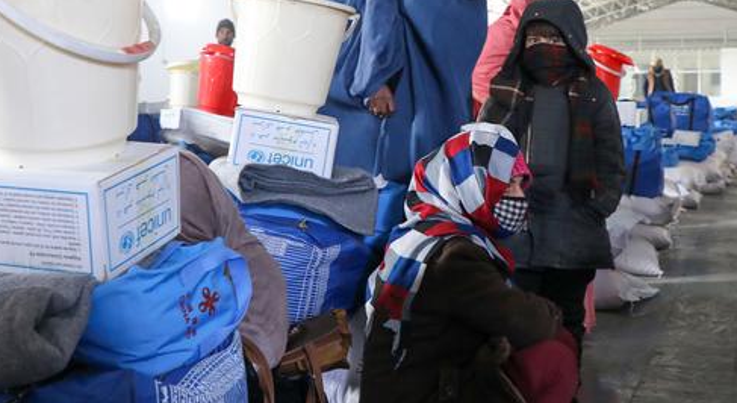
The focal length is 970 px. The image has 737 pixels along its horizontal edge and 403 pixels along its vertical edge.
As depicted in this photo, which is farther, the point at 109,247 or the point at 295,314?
the point at 295,314

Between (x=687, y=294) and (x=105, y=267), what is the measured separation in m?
4.27

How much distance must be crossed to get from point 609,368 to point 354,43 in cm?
166

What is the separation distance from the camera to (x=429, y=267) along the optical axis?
6.86 feet

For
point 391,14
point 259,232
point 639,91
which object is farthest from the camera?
point 639,91

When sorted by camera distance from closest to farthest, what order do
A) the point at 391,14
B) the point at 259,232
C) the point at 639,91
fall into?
the point at 259,232 → the point at 391,14 → the point at 639,91

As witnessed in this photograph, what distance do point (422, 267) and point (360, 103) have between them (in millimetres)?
813

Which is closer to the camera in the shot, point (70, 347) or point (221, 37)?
point (70, 347)

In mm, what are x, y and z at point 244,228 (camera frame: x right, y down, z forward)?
(-233, 50, 1816)

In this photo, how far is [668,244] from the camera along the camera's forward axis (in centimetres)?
624

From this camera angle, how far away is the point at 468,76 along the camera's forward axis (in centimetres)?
285

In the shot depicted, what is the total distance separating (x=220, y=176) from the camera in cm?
222

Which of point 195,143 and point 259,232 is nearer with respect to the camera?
point 259,232

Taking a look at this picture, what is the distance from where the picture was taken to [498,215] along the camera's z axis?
7.40 ft

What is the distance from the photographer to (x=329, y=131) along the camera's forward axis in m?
2.27

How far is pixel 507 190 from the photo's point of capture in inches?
89.0

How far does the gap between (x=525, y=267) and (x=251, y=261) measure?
1081mm

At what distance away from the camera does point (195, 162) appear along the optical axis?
175 centimetres

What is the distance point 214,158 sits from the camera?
2736mm

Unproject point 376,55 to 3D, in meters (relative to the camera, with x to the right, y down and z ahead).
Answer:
(0.02, -0.40, 2.65)

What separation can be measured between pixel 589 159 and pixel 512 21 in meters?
0.83

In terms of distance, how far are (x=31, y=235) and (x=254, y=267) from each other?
58 centimetres

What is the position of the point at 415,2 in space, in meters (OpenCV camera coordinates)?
(0.13, -0.56, 2.71)
